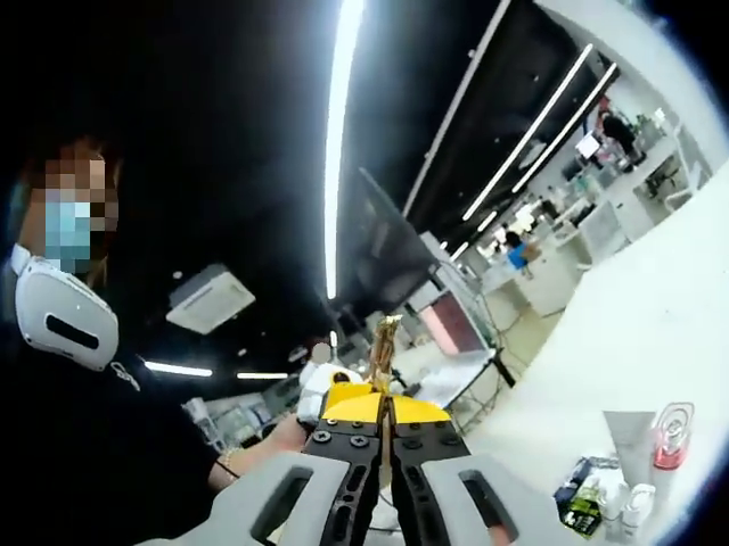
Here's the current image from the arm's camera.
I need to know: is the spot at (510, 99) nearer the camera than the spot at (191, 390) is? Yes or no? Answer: yes
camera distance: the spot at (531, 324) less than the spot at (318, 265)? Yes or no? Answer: yes
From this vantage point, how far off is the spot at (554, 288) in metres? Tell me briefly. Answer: The depth is 2.29 m.
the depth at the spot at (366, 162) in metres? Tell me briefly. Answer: Approximately 2.67 m.
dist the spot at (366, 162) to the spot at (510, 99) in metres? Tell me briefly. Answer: About 2.65 m.
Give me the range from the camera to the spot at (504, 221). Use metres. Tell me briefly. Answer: Roughly 4.74 m from the viewpoint.
